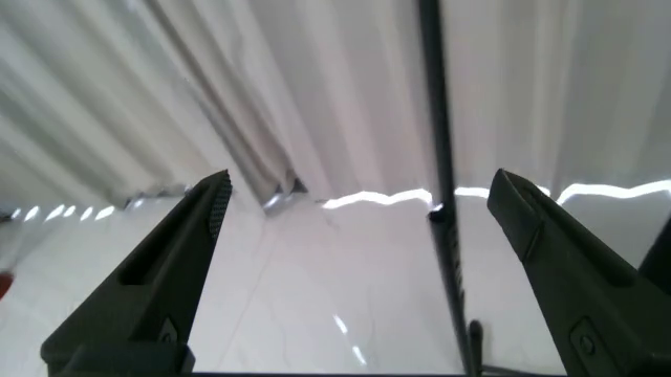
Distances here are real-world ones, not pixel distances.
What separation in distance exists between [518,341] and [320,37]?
1112 millimetres

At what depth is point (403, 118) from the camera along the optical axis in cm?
123.6

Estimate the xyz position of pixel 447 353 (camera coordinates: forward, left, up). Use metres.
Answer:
(1.016, -0.347, -0.487)

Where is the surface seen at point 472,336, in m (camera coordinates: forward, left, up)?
(0.993, -0.414, -0.426)

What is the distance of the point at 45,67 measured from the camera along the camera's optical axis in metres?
1.466

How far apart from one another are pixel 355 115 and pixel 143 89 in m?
0.964

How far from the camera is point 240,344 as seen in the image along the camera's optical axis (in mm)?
1254

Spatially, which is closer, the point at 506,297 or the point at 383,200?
the point at 506,297

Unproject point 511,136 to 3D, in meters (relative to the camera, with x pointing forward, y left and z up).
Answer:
(1.187, -0.633, 0.198)

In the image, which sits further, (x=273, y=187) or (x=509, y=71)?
(x=273, y=187)

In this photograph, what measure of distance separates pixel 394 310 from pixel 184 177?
1378 millimetres

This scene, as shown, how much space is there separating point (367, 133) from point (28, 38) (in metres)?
1.461

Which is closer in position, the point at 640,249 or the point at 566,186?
the point at 640,249

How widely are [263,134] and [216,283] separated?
692 millimetres

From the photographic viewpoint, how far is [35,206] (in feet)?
8.173

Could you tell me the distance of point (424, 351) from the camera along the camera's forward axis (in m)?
1.042

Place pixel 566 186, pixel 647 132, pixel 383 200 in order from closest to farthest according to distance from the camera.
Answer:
pixel 647 132
pixel 566 186
pixel 383 200

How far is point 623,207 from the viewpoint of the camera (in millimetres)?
1153

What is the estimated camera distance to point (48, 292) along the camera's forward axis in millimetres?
1844

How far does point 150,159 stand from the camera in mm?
1863

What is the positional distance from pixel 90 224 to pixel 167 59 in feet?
5.143

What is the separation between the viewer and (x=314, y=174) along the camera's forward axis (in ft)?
5.030

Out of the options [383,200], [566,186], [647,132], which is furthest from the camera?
[383,200]
